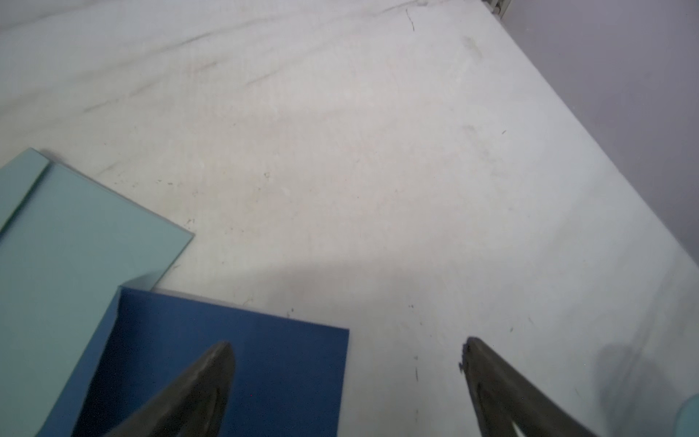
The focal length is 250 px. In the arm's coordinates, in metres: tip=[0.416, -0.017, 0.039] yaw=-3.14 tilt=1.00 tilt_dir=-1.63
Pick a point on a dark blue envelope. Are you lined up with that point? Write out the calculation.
Dark blue envelope: at (283, 359)
Where the gripper would land if lowered straight down: (342, 355)
Error right in the image ≈ -0.027 m
Error up in the image ≈ -0.001 m
Image right, in the arm's axes = (cos(yaw), sin(yaw)) = (cos(-3.14), sin(-3.14)) = (-1.000, -0.002)
Image up, in the arm's axes = (-sin(yaw), cos(yaw)) = (0.002, -1.000)
Move = error right × image right + error up × image up = -0.027 × (-1.000, -0.002) + (-0.001) × (0.002, -1.000) = (0.027, 0.001) m
New position = tip + move = (0.416, -0.017) + (0.027, 0.001) = (0.443, -0.016) m
Length of the move = √(0.027² + 0.001²) = 0.027 m
Lined up (within 0.02 m)? 0.027 ≥ 0.02, so no
